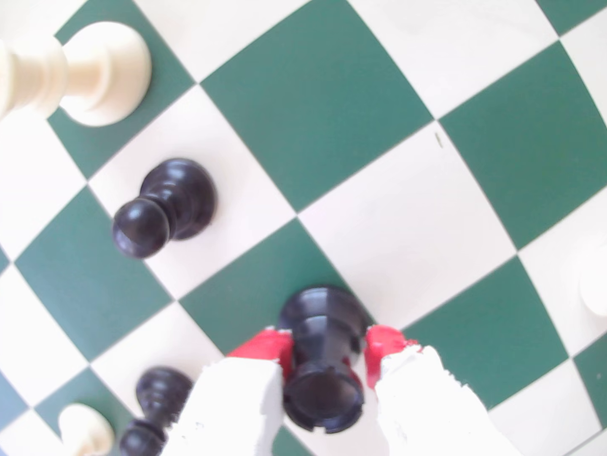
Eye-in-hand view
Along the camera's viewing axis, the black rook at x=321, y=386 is 0.087 m out.
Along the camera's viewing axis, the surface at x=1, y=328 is 0.132 m out.
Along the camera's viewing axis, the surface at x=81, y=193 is 0.117 m out.
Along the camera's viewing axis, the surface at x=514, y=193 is 0.110 m out.
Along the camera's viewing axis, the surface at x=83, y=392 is 0.135 m out.
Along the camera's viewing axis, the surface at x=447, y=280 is 0.117 m out.
